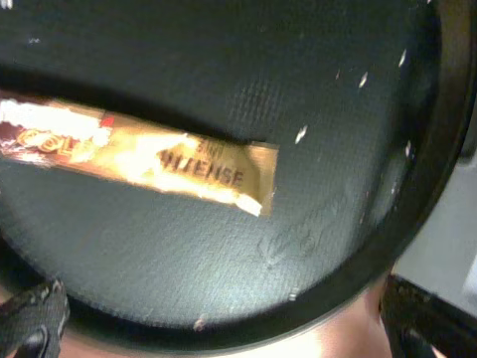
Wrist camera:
Input: Relative to the gripper, how far over to the left or right is the brown-gold wrapper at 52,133?
Output: Left by 8.6 cm.
Input: i need the depth for the brown-gold wrapper
Output: 15.9 cm.
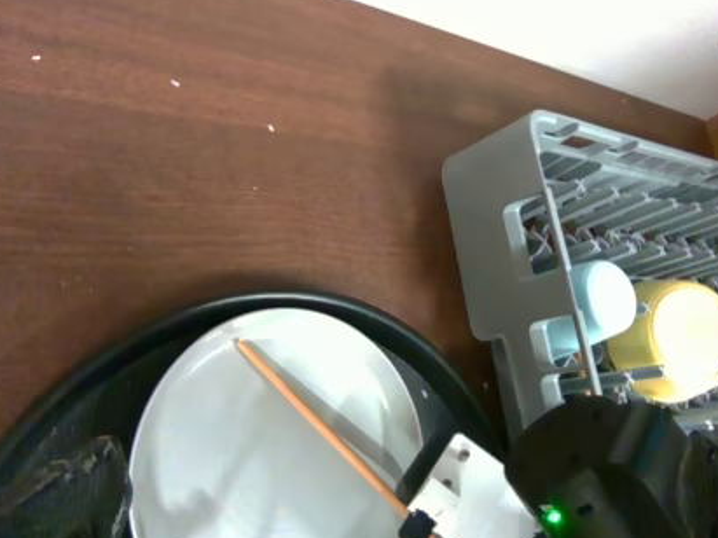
Input: Relative to the gripper, how far over to the left or right is the round tray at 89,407?
Output: Left by 16.7 cm.
Input: i need the depth for the round tray
Output: 29.6 cm.
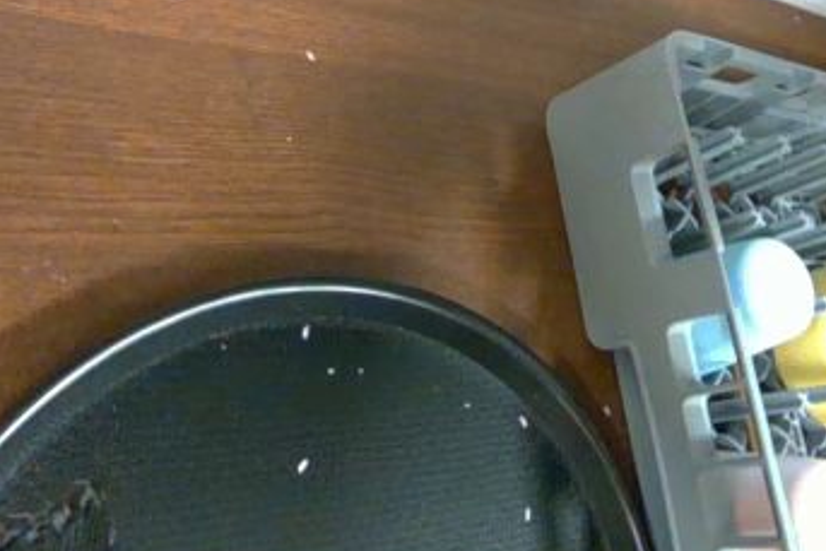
Input: Relative to the gripper, how far over to the left or right is the round tray at 345,460?
Output: Left by 7.1 cm.
Input: i need the depth for the round tray at 345,460
Output: 36.1 cm.
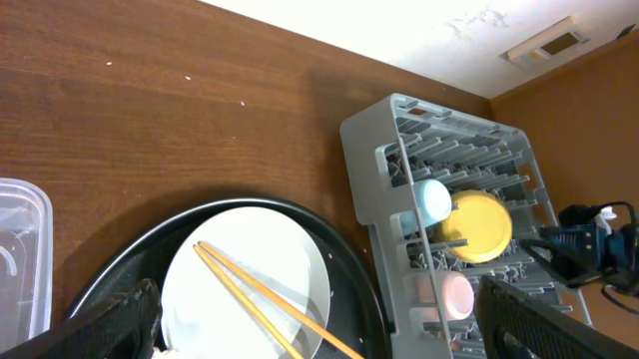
Input: Relative to the gripper, how far over to the left or right is the round tray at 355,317?
Output: Right by 4.7 cm.
Input: i need the depth for the round tray
Output: 42.4 cm.
